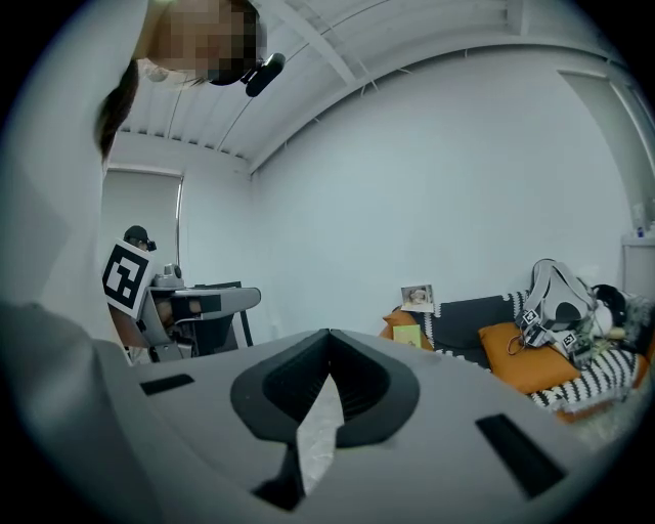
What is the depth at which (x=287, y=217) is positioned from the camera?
1866 millimetres

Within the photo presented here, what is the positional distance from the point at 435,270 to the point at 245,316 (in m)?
1.624

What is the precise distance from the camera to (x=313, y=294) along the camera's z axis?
5.245 ft

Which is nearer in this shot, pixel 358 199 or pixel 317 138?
pixel 358 199

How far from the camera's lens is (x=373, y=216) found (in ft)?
3.999

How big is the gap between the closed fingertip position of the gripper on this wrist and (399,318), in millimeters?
1027

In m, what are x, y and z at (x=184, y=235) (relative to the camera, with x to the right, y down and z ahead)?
(-1.718, -0.258, 1.464)

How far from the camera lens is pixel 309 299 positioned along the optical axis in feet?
5.369

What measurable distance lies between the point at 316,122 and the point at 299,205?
1131 millimetres

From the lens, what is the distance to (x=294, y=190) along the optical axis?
1.796m

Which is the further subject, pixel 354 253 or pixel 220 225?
pixel 220 225

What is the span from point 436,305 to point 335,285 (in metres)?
0.862

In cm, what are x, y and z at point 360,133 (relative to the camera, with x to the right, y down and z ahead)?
(32.2, -120.5, 125.5)

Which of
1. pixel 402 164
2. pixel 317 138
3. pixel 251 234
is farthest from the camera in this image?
pixel 251 234

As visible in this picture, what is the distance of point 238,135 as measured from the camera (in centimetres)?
170.3

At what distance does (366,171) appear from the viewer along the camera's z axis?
1238 mm

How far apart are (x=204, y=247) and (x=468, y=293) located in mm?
2634

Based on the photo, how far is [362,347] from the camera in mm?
78

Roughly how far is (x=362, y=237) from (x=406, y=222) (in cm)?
37.3

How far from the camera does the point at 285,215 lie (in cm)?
189.6

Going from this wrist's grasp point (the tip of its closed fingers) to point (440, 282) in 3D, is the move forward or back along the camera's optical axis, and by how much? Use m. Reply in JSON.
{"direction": "forward", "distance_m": 0.814}

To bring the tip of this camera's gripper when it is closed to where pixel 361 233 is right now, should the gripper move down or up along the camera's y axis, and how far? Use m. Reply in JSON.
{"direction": "up", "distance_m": 0.252}

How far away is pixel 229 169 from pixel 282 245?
157.7cm

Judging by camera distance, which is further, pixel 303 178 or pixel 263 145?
pixel 263 145

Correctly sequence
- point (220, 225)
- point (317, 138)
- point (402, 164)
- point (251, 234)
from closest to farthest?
point (402, 164), point (317, 138), point (220, 225), point (251, 234)

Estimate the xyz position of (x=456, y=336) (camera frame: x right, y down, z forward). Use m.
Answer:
(0.840, 0.513, 0.769)

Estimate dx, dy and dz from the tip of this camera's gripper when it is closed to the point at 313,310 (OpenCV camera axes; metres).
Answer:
(-0.142, 0.516, 1.493)
